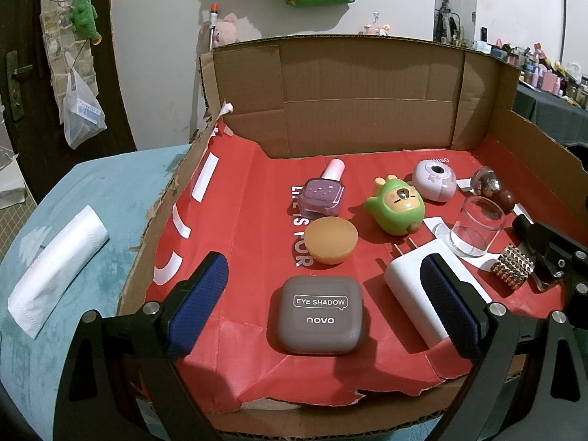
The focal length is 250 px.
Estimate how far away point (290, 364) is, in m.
0.11
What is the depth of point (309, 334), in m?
0.11
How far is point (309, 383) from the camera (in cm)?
10.1
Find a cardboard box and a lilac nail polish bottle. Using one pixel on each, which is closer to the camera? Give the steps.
Cardboard box: at (303, 96), depth ≈ 24.9 cm
Lilac nail polish bottle: at (321, 195), depth ≈ 20.4 cm
Depths: 20.4 < 24.9
Closer to the camera: lilac nail polish bottle
